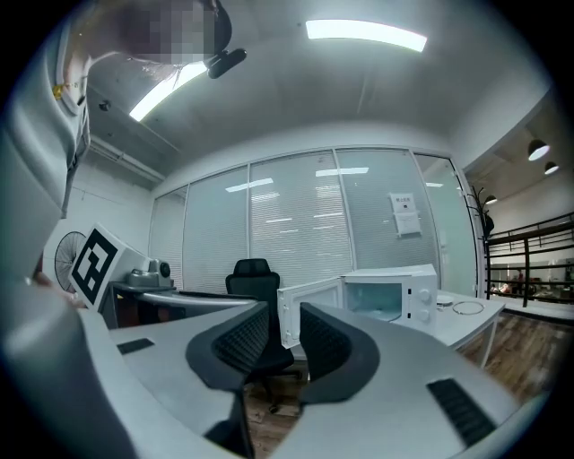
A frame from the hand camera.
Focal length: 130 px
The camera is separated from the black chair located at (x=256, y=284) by 120.8cm.
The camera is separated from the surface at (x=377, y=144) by 132.3cm.
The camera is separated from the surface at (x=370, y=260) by 118.3cm.
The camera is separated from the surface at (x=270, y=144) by 160.7cm.
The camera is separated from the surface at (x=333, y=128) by 148.3cm.
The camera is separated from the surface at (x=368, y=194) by 128.5cm.
